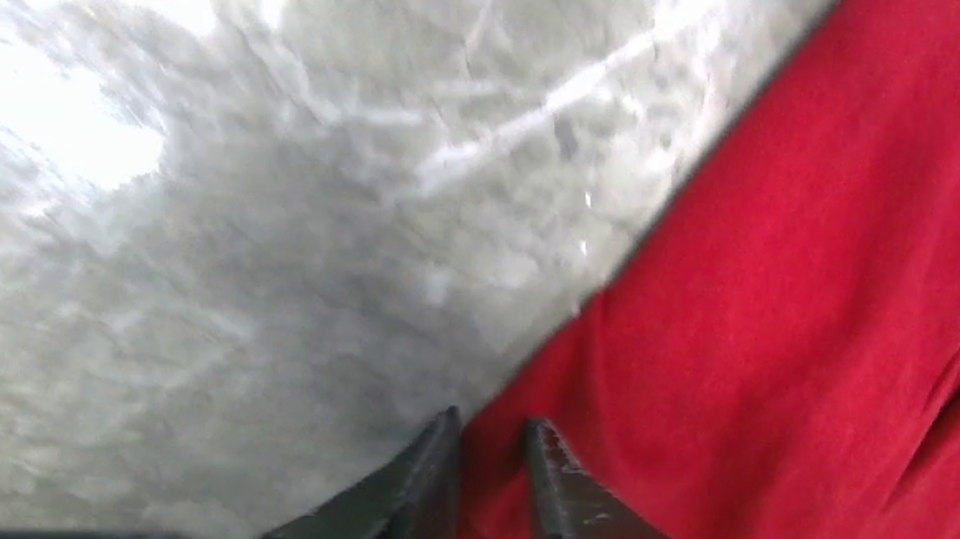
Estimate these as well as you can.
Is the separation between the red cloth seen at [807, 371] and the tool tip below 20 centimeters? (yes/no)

yes

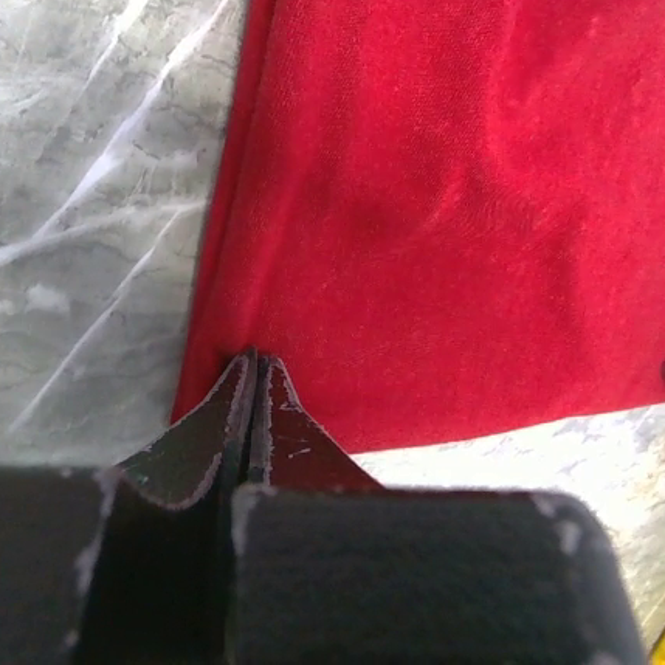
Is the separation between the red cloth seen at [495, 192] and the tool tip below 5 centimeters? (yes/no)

no

